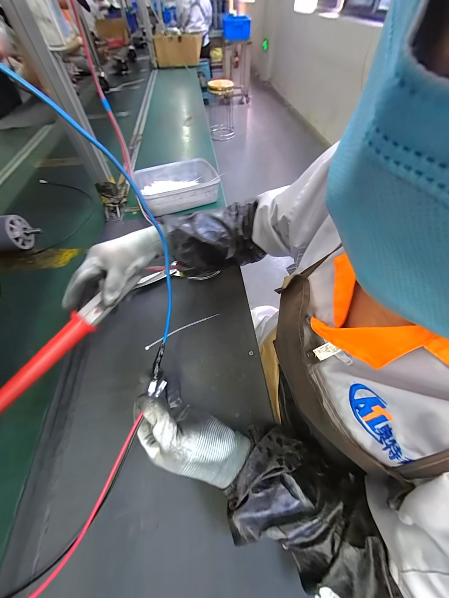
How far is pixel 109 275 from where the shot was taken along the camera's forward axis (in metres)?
0.31

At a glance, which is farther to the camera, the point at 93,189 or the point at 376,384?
the point at 93,189

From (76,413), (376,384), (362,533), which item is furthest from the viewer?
(76,413)

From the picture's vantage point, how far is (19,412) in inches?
12.86

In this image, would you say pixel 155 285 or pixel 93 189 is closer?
pixel 155 285

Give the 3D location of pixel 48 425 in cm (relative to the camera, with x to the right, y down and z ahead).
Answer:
(-26.1, 18.8, 31.8)

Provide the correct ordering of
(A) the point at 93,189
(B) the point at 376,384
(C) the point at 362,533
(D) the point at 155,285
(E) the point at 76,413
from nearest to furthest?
(B) the point at 376,384, (C) the point at 362,533, (E) the point at 76,413, (D) the point at 155,285, (A) the point at 93,189

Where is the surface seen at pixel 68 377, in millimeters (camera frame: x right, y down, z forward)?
(-254, 128, 351)

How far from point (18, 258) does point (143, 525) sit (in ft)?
2.02

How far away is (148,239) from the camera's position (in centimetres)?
33.2

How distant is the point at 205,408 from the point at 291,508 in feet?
0.50

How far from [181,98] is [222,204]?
4.720 ft

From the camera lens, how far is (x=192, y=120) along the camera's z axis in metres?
1.04

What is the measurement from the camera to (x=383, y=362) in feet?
0.54

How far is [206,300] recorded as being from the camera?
0.43m

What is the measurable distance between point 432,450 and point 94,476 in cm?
36.3

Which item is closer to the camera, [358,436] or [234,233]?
[358,436]

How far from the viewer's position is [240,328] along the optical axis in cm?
41.1

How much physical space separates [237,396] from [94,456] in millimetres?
215

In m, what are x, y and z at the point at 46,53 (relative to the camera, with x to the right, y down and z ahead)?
(-0.311, -0.429, 0.375)

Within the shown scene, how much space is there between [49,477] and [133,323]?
236mm

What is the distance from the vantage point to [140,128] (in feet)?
3.19

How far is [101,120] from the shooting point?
1.10 m
